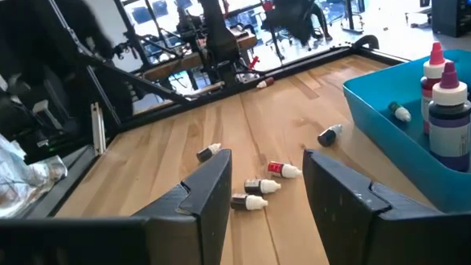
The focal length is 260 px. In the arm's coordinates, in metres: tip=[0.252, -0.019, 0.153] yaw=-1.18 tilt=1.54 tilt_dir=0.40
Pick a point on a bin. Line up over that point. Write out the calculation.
Bin: at (394, 142)
Where the gripper would land: below the image
Gap right in the image: about 0.117 m
Gap up in the image: about 0.166 m
Image right, in the arm's axes = (cos(yaw), sin(yaw)) = (cos(-1.18), sin(-1.18)) = (0.381, -0.925)
Image up, in the arm's axes = (-sin(yaw), cos(yaw)) = (0.925, 0.381)
Move = gap right * image right + gap up * image up = 0.117 * (0.381, -0.925) + 0.166 * (0.925, 0.381) = (0.198, -0.045) m
New position = tip + move = (0.252, -0.019) + (0.198, -0.045) = (0.450, -0.064) m
Length of the move = sqrt(0.198^2 + (-0.045)^2) = 0.203 m
Already lined up (within 0.02 m)? 0.203 >= 0.02, so no
